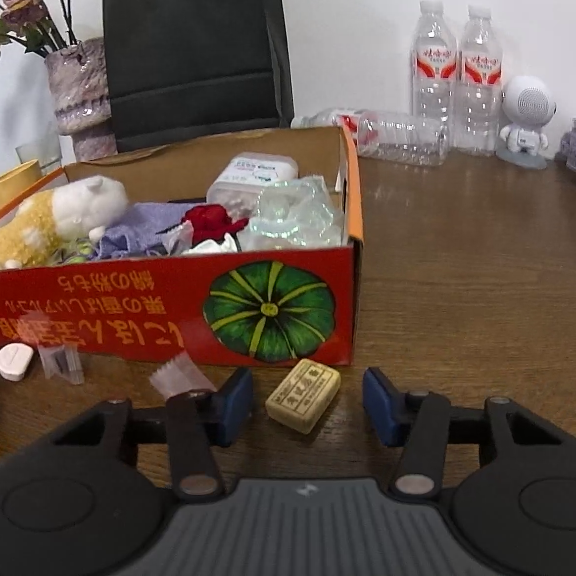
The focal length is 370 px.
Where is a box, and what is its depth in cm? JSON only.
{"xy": [133, 309], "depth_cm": 16.4}
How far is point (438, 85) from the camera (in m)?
0.421
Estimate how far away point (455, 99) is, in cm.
43.2
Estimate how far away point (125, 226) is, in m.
0.281
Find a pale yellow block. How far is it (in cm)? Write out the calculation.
Pixel: (303, 396)
Edge pixels: (283, 380), (325, 409)
Span in pixels = √((325 − 283)² + (409 − 380)²) = 51 px
True span ≈ 2.3 cm
Depth = focal length × true span ÷ span in pixels = 370 × 2.3 ÷ 51 = 16.7 cm
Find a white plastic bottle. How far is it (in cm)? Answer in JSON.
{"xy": [479, 92], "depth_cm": 41.0}
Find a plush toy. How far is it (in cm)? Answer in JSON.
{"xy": [75, 210], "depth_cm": 25.1}
